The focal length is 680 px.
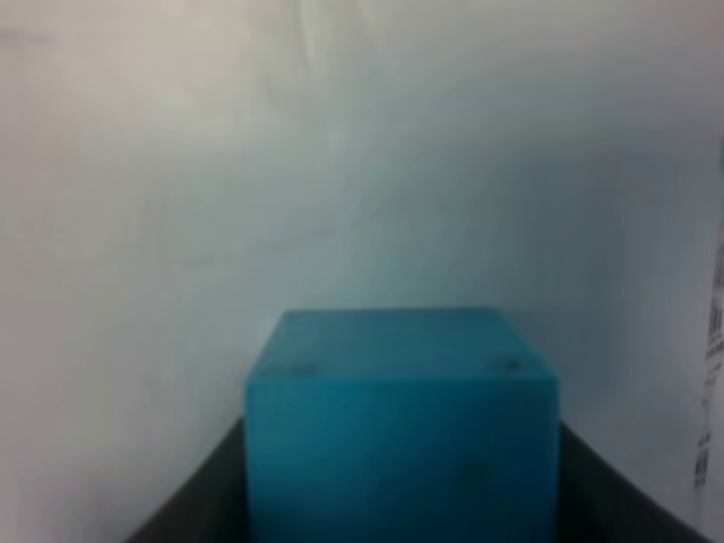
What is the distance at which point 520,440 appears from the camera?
3.86 inches

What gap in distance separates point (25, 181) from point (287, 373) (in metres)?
0.060

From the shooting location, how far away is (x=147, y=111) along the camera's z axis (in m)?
0.116

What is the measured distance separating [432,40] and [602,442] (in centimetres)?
8.4

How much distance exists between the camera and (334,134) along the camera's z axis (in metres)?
0.119

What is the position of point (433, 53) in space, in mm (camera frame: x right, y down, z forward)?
(12, -37, 114)

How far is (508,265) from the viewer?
4.97 inches

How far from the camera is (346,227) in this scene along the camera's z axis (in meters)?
0.124

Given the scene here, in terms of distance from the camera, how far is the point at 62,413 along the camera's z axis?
0.127 m

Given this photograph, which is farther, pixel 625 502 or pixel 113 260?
pixel 113 260

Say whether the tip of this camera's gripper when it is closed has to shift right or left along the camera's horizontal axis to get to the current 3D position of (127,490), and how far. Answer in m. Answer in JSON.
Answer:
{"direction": "left", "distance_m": 0.040}

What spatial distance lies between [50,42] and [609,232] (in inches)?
3.97

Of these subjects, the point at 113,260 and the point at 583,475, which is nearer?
the point at 583,475

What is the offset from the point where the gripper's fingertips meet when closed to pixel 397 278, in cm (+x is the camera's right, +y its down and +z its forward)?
(0.2, -3.0, 0.7)

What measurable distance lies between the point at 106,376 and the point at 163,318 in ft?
0.049

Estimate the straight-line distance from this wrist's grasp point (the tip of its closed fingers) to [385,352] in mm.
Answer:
23

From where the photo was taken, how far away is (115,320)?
0.406ft

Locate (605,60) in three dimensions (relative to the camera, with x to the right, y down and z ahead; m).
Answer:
(0.042, -0.037, 0.117)

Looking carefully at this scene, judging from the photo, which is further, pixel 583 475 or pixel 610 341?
pixel 610 341

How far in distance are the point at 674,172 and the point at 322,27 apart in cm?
6.6

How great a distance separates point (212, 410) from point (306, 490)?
39mm

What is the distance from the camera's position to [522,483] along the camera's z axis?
0.099m

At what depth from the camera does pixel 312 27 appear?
0.112 m

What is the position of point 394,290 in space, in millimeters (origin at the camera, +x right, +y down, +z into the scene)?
(6, 3, 127)
